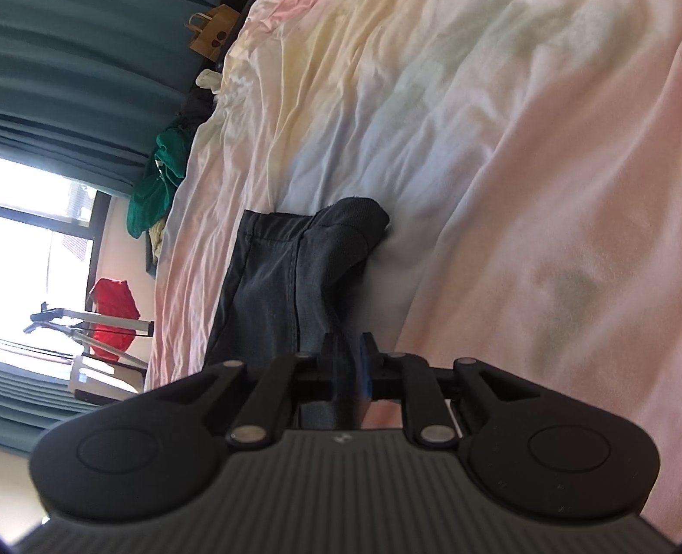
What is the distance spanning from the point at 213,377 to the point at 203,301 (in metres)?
0.413

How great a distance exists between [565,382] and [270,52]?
0.603 meters

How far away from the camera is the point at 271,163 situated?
35.9 cm

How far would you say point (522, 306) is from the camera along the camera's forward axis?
0.132 metres

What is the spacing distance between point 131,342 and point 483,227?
5.293 feet

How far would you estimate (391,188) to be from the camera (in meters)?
0.214

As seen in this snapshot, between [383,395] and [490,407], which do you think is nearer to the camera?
[490,407]

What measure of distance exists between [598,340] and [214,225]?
0.507 meters

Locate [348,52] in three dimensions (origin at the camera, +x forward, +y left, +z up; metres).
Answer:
(0.295, -0.008, 0.247)

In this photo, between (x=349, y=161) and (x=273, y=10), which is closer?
(x=349, y=161)

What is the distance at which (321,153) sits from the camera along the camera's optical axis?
29.3 cm

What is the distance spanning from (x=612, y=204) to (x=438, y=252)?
3.85 inches

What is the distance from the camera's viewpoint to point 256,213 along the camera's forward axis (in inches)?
12.56

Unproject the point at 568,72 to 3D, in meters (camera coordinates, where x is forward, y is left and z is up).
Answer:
(0.116, -0.123, 0.109)

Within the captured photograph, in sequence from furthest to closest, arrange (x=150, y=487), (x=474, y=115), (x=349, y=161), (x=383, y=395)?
(x=349, y=161)
(x=474, y=115)
(x=383, y=395)
(x=150, y=487)

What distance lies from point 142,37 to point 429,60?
5.938 ft

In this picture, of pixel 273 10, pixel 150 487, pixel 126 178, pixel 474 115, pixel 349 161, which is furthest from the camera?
pixel 126 178

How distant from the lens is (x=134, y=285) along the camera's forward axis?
5.103ft

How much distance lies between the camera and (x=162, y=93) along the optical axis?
128.4 centimetres

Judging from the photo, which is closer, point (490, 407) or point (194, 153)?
point (490, 407)

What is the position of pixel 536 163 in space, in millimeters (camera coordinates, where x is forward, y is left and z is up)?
(134, -98, 56)

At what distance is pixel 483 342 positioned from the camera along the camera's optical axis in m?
0.144

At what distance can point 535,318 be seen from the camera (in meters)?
0.126
